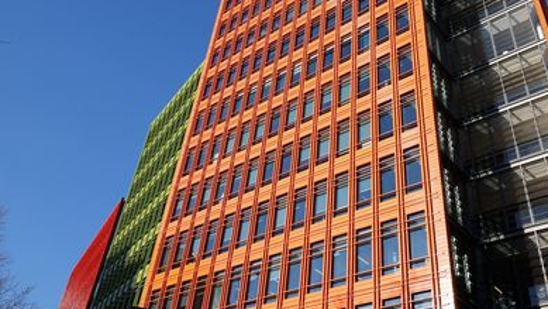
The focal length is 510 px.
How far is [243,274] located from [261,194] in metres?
5.14

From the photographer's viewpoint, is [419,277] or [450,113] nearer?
[419,277]

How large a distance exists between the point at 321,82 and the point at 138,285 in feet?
67.3

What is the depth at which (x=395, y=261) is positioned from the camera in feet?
71.4

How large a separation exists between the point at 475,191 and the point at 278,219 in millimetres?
10128

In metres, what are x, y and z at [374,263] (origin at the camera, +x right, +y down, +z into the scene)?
(4.26, 4.66, 22.28)

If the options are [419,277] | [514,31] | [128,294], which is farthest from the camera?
[128,294]

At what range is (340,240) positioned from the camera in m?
24.2

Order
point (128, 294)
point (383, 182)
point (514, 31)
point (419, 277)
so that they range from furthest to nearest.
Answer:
point (128, 294)
point (514, 31)
point (383, 182)
point (419, 277)

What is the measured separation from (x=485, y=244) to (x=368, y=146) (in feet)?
23.4

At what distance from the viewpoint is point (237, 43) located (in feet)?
141

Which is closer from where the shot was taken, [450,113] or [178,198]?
[450,113]

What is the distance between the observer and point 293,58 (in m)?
36.1

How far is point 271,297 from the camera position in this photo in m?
24.7

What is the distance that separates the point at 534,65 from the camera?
2856cm

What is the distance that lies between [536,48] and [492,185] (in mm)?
8025

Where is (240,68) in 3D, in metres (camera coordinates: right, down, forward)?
(-2.71, -6.77, 40.44)

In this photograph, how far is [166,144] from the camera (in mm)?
51735

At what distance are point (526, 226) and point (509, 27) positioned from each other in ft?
43.9

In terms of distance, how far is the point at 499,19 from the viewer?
30861mm

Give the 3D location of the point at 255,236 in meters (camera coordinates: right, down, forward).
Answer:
(-1.04, 4.50, 28.20)

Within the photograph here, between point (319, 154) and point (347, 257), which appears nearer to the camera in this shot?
point (347, 257)

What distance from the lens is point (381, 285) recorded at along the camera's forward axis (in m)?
21.4
